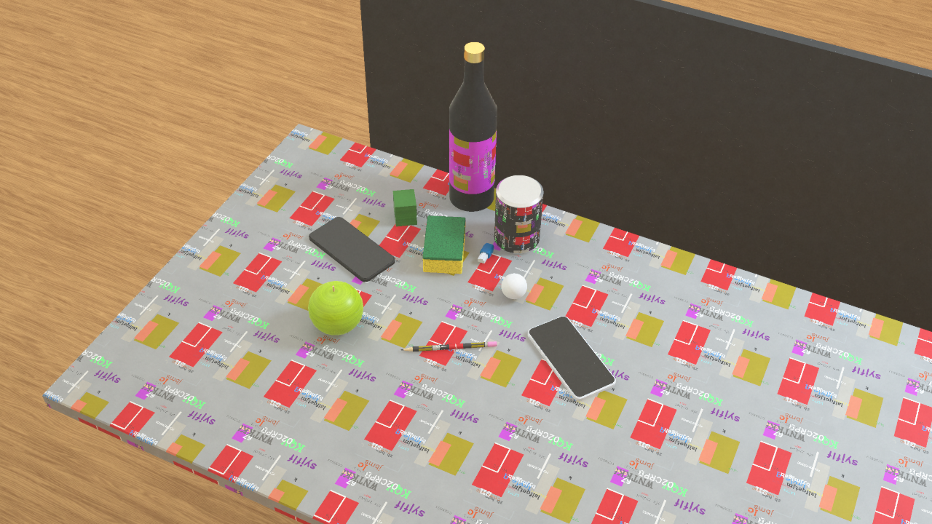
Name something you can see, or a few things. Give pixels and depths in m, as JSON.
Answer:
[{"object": "phone", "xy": [352, 249], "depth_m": 1.711}, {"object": "pen", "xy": [451, 346], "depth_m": 1.575}]

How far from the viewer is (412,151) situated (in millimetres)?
2241

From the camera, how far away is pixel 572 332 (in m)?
1.595

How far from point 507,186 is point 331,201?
1.053 ft

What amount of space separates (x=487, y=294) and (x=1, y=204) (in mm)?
1812

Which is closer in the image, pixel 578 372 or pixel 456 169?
pixel 578 372

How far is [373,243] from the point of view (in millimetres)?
1721

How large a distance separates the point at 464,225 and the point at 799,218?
631 mm

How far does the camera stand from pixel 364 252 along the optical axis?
1.707 meters

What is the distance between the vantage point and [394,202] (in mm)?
1741

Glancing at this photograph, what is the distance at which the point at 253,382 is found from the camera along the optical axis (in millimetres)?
1535

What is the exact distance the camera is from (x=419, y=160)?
2251 mm

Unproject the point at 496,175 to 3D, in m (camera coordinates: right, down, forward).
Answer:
(0.063, -0.176, 2.178)

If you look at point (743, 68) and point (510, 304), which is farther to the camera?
point (743, 68)

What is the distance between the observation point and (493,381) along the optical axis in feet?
5.052

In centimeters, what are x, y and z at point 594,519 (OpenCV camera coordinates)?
(16.7, 33.5, 138.6)

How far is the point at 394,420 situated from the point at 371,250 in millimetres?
328

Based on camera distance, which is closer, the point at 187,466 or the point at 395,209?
the point at 187,466
